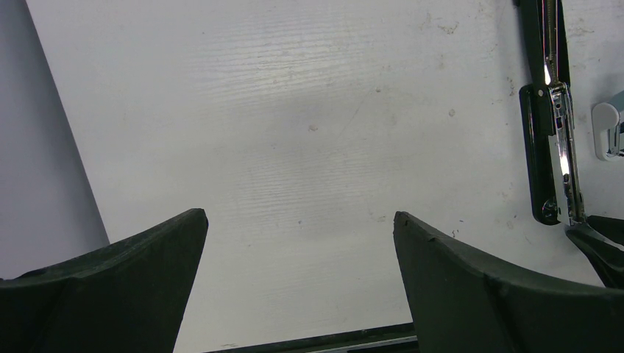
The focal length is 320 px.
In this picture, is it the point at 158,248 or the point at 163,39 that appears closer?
the point at 158,248

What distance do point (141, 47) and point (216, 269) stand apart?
0.763 ft

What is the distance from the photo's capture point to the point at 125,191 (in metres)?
0.32

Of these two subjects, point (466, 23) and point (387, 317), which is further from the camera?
point (387, 317)

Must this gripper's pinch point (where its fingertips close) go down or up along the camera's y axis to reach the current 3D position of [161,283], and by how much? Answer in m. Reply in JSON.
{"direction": "down", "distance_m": 0.017}

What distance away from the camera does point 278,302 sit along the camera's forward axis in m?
0.36

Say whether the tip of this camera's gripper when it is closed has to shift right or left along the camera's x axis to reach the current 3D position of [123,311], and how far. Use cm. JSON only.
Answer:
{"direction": "left", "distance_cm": 4.5}

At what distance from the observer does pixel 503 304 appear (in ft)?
0.21

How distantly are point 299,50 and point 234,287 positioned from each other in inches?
10.22

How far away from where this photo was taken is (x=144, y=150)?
1.020 feet

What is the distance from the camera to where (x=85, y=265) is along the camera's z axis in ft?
0.26

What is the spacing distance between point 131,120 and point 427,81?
11.25 inches

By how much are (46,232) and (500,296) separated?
41.3 cm

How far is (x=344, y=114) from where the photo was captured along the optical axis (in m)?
0.31

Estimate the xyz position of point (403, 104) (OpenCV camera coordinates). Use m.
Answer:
(0.090, -0.074, 0.307)

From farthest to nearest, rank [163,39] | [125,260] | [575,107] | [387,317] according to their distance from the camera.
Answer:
[387,317] > [575,107] > [163,39] > [125,260]

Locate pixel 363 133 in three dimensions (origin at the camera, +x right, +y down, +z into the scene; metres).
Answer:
(0.052, -0.046, 0.314)

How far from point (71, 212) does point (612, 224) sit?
0.54m

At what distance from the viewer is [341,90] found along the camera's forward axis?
11.88 inches

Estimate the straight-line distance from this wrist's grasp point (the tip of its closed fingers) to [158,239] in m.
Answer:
0.06

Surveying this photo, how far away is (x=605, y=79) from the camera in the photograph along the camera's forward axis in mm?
307

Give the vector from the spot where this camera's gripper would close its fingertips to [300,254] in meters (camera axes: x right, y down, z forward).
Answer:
(-0.005, 0.064, 0.198)

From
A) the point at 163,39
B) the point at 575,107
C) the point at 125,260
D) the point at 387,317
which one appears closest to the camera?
the point at 125,260

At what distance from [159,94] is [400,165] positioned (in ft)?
0.80

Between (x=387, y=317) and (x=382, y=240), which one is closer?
(x=382, y=240)

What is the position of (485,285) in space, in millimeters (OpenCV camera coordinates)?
(39, 24, 71)

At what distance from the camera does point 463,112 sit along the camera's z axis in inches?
12.25
